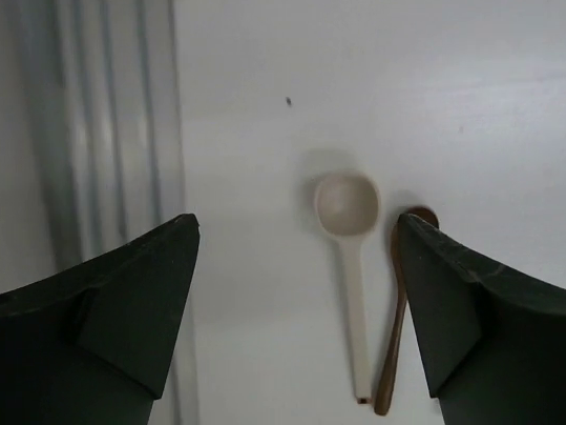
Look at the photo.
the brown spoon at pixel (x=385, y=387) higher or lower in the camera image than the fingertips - lower
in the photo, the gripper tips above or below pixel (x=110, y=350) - above
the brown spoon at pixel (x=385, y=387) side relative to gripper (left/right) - right
